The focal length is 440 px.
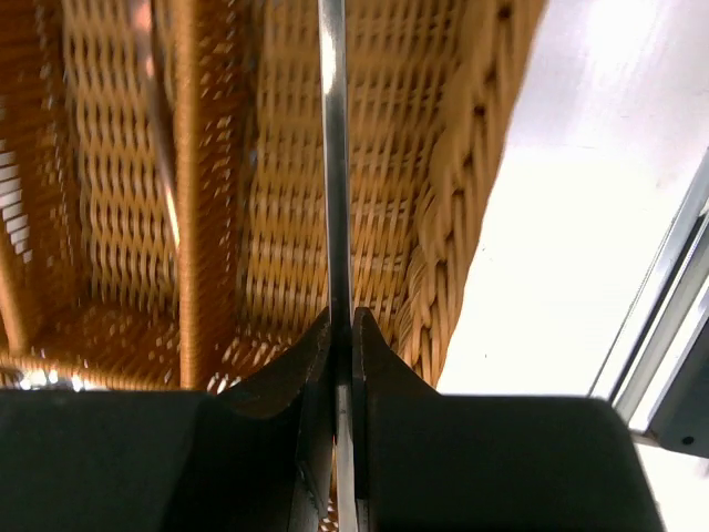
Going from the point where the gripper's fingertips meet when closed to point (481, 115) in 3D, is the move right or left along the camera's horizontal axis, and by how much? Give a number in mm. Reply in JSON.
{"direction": "right", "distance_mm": 42}

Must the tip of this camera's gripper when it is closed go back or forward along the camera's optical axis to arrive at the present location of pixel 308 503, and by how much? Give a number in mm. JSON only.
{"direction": "back", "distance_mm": 79}

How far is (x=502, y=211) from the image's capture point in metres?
0.201

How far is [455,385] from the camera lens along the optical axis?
243mm

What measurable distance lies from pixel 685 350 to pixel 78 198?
1.043 feet

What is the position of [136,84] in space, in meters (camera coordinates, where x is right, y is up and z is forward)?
(-0.103, 0.081, 0.195)

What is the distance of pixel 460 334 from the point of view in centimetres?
23.0

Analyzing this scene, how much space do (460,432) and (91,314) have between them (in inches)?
9.92

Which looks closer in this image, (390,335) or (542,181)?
(542,181)

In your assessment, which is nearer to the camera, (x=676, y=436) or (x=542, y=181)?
(x=542, y=181)

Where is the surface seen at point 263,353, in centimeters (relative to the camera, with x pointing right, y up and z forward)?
(-5.2, -4.6, 22.2)

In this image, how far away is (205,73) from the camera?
15.4cm

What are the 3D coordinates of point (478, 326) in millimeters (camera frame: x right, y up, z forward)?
(59, -33, 227)

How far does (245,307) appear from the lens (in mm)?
228

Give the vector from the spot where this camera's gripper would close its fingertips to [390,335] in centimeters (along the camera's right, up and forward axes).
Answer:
(2.0, -1.9, 7.7)

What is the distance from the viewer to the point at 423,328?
0.165m

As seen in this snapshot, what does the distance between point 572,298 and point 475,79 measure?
131 millimetres

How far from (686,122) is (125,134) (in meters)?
0.249

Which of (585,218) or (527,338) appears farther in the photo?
(527,338)

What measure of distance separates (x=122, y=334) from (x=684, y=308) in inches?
11.09

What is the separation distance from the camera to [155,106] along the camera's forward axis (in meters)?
0.196

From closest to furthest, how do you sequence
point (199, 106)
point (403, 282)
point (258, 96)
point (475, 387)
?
1. point (199, 106)
2. point (258, 96)
3. point (403, 282)
4. point (475, 387)

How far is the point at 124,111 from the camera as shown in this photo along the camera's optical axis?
0.200 meters

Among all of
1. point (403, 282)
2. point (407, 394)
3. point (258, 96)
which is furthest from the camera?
point (403, 282)

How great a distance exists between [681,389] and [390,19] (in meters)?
0.230

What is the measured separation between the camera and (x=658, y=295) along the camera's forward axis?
0.209 metres

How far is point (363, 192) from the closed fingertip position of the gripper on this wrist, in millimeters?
72
